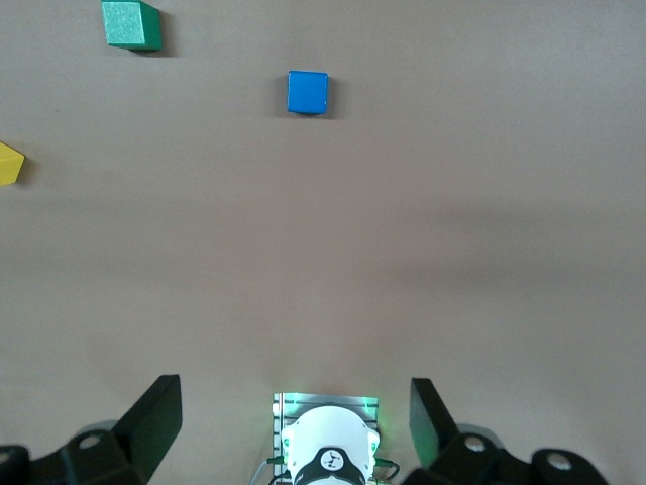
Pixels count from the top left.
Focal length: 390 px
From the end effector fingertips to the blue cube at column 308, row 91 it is 17 in.
